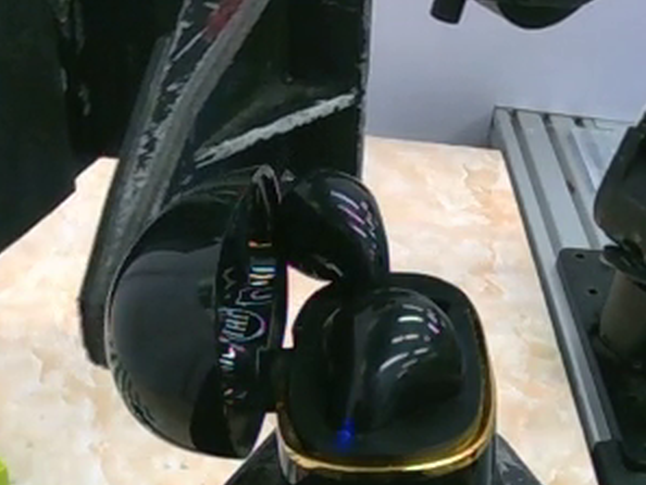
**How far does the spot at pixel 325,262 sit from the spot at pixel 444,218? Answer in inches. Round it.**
Around 23 in.

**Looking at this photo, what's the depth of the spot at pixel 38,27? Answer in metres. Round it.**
Around 0.19 m.

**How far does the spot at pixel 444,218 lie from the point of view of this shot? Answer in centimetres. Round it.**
Around 69 cm.

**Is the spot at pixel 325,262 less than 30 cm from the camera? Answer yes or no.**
Yes.

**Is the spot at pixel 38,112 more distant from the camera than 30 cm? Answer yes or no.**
No.

